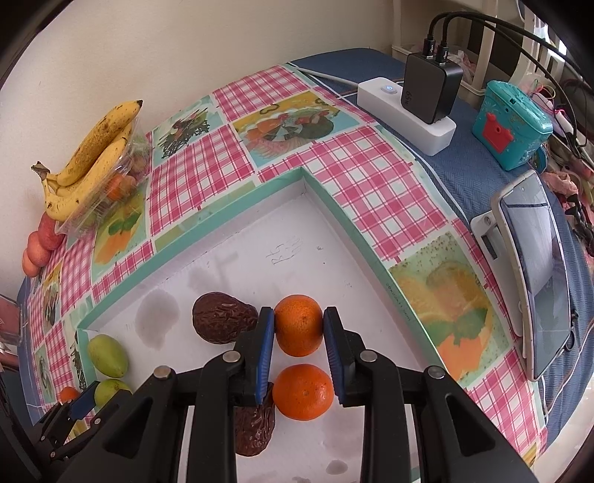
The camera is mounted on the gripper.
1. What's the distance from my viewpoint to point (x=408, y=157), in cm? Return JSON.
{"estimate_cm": 18}
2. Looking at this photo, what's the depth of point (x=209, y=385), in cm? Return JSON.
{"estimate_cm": 6}
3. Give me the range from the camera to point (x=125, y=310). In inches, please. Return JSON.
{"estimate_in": 7}
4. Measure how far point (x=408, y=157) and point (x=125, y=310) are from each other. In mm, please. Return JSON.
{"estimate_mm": 315}
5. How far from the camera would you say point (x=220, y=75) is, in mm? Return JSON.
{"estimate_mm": 284}
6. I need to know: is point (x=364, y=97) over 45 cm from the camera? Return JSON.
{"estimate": false}
